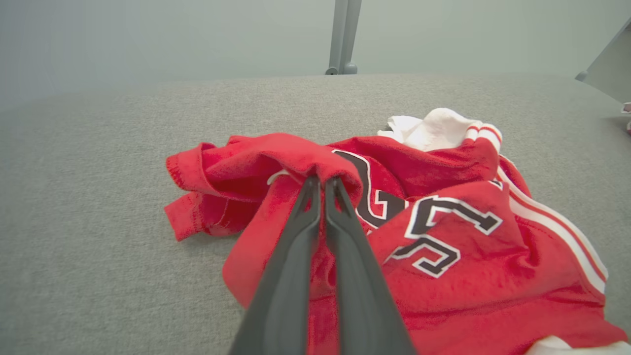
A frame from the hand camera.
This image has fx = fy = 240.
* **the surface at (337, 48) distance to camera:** 630 millimeters
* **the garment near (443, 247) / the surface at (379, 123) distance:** 171 millimeters
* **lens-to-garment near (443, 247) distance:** 143 millimeters
